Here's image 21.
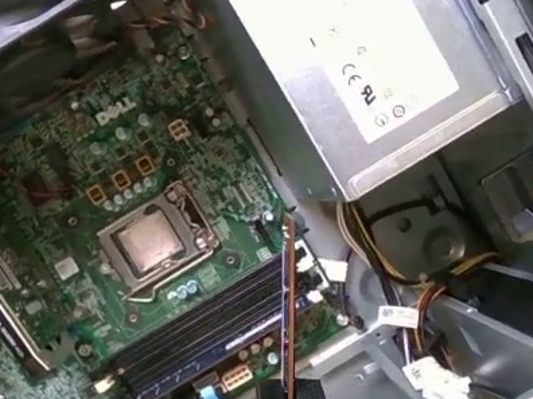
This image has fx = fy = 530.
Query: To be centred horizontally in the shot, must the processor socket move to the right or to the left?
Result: right
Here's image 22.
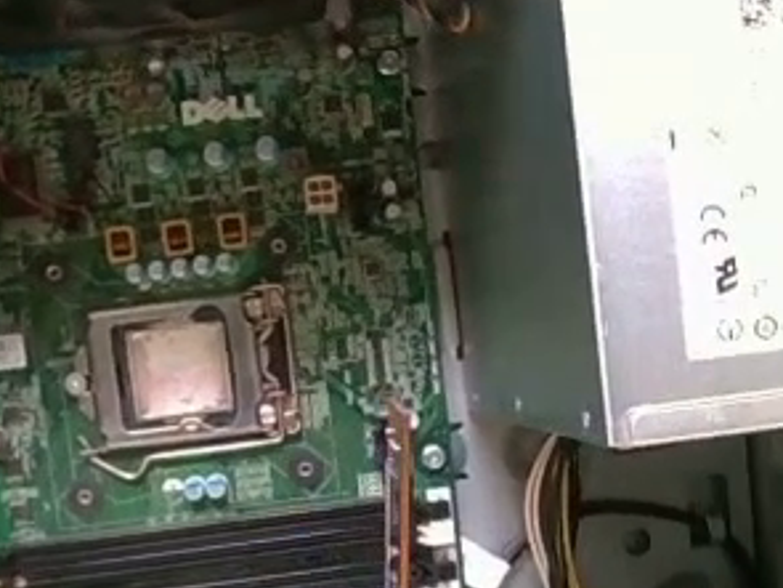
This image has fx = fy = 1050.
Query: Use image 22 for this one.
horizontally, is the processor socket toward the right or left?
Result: left
